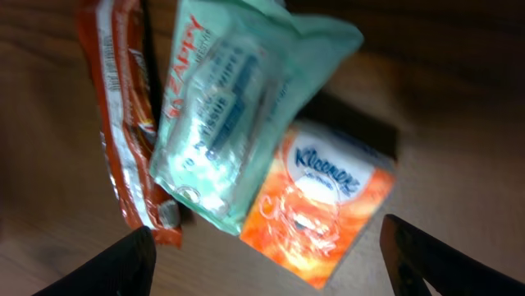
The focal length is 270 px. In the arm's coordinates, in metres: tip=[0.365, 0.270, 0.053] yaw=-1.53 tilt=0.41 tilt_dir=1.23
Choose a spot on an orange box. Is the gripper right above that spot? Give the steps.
Orange box: pixel (325, 188)
Going straight down, the gripper lands at: (287, 203)
Error right in the image: about 0.016 m
Error up in the image: about 0.011 m
Image right, in the arm's axes = (cos(yaw), sin(yaw)) = (cos(-1.53), sin(-1.53)) = (0.041, -0.999)
Image up, in the arm's axes = (-sin(yaw), cos(yaw)) = (0.999, 0.041)
Move = error right * image right + error up * image up = 0.016 * (0.041, -0.999) + 0.011 * (0.999, 0.041) = (0.012, -0.016) m
Target = tip + move = (0.365, 0.270) + (0.012, -0.016) = (0.377, 0.254) m
Distance to move = sqrt(0.012^2 + (-0.016)^2) = 0.02000 m
Lined up (within 0.02 m)? 0.02000 >= 0.02, so no
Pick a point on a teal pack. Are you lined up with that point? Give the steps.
Teal pack: pixel (257, 54)
Going straight down, the gripper lands at: (287, 203)
Error right in the image: about -0.010 m
Error up in the image: about 0.065 m
Image right, in the arm's axes = (cos(yaw), sin(yaw)) = (cos(-1.53), sin(-1.53)) = (0.041, -0.999)
Image up, in the arm's axes = (-sin(yaw), cos(yaw)) = (0.999, 0.041)
Move = error right * image right + error up * image up = -0.010 * (0.041, -0.999) + 0.065 * (0.999, 0.041) = (0.065, 0.013) m
Target = tip + move = (0.365, 0.270) + (0.065, 0.013) = (0.430, 0.283) m
Distance to move = sqrt(0.065^2 + 0.013^2) = 0.066 m
Lined up (within 0.02 m)? 0.066 >= 0.02, so no
